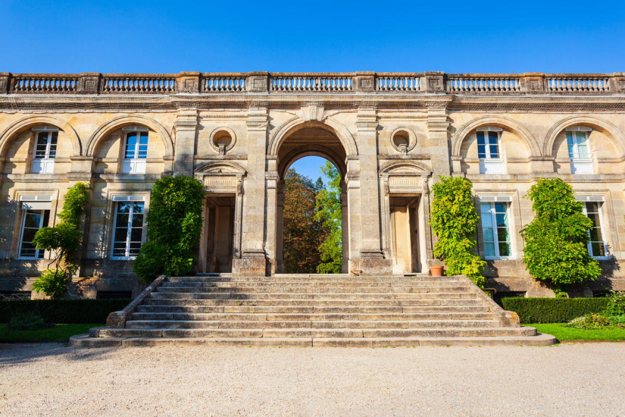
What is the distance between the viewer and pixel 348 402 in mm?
4137

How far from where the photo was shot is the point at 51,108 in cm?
1415

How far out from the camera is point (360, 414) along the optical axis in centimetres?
379

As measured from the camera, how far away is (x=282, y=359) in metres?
6.21

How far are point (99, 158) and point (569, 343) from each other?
15.5 m

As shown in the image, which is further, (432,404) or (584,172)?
(584,172)

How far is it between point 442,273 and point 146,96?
12400 mm

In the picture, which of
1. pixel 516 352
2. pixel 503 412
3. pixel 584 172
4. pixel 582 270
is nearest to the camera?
pixel 503 412

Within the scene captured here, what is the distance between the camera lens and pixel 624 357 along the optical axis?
6.53m

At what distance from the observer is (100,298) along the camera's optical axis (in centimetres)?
1158

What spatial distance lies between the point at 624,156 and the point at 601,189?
1541 millimetres

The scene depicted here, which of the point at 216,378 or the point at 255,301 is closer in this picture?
the point at 216,378

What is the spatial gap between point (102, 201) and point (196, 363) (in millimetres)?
10062

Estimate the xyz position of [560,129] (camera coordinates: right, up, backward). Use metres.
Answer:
(9.23, 2.94, -13.98)

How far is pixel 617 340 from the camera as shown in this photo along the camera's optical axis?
816 centimetres

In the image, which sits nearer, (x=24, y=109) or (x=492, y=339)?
(x=492, y=339)

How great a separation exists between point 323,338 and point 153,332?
357cm

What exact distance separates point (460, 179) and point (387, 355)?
7937 millimetres

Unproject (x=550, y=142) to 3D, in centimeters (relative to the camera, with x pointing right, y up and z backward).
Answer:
(877, 245, -1384)

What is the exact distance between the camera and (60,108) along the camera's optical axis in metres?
14.1

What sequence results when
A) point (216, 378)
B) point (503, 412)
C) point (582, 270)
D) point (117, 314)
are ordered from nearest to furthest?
point (503, 412) < point (216, 378) < point (117, 314) < point (582, 270)

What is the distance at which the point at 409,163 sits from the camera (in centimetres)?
1356

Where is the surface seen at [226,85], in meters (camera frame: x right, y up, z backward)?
(-3.25, 4.65, -14.22)
